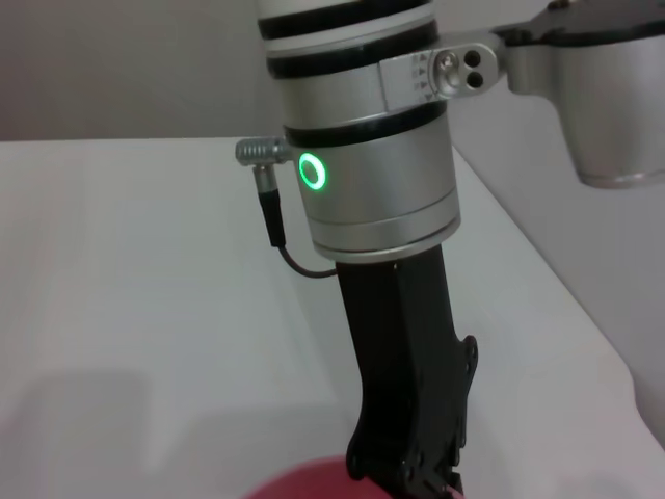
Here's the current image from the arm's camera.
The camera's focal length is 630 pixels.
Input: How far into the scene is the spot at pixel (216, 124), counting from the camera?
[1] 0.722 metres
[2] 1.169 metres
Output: 2
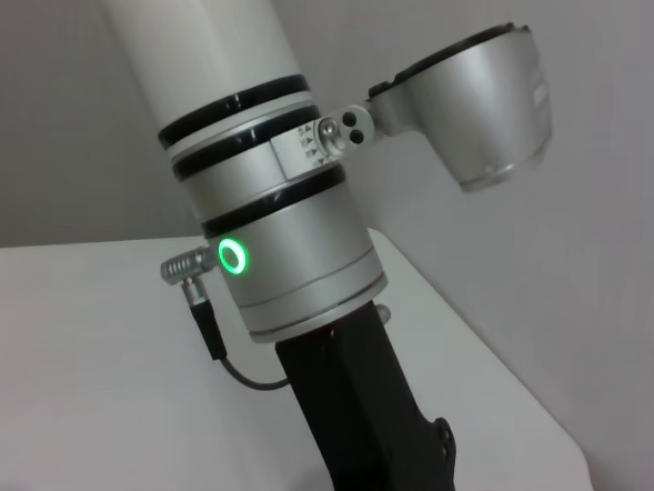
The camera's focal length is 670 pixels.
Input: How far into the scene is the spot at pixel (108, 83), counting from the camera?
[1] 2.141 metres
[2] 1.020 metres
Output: 2
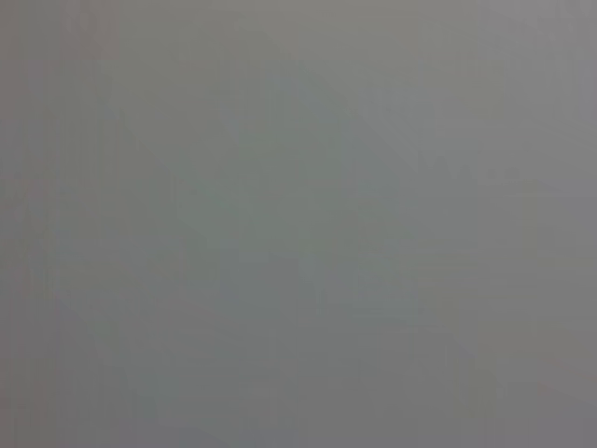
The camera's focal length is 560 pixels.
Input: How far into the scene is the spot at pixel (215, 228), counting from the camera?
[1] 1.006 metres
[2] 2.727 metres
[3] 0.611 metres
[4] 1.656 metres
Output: 3
